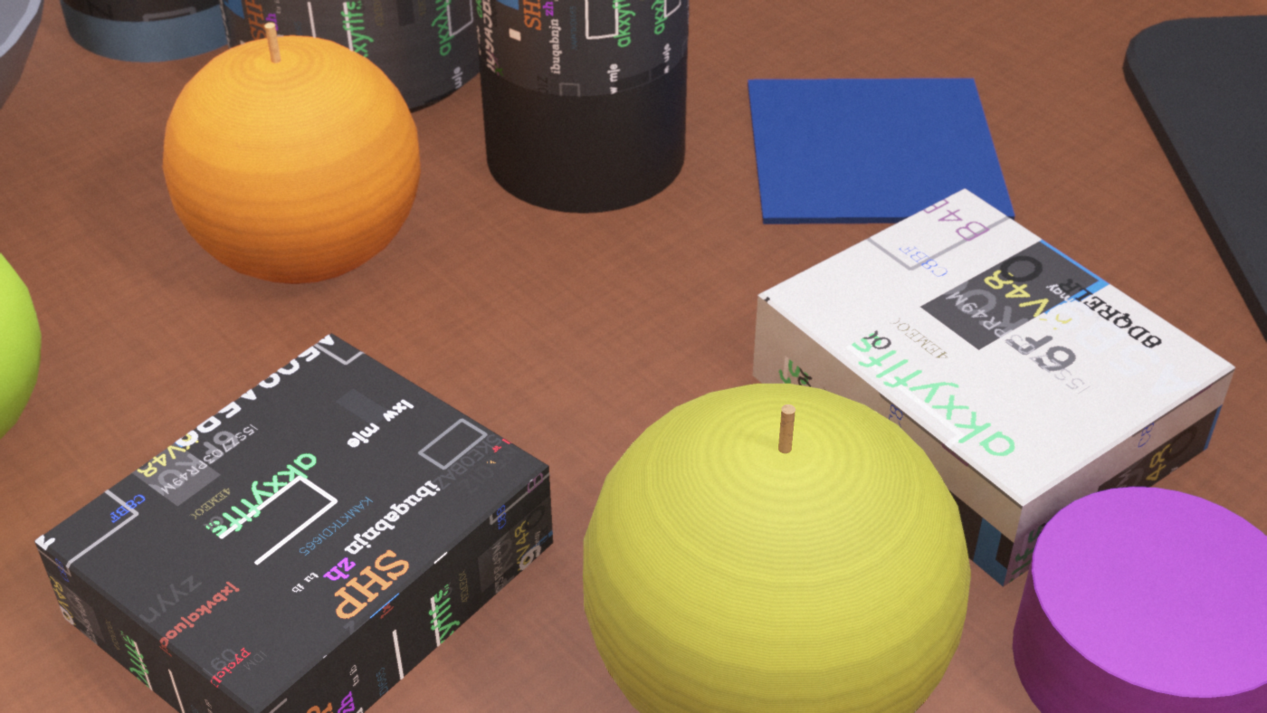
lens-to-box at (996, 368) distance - 369 millimeters
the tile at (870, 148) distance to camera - 479 millimeters
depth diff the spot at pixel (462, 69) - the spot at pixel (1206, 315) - 68 millimeters
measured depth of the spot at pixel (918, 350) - 374 millimeters
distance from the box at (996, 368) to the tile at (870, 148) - 128 millimeters
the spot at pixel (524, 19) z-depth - 421 millimeters
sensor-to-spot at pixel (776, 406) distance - 303 millimeters
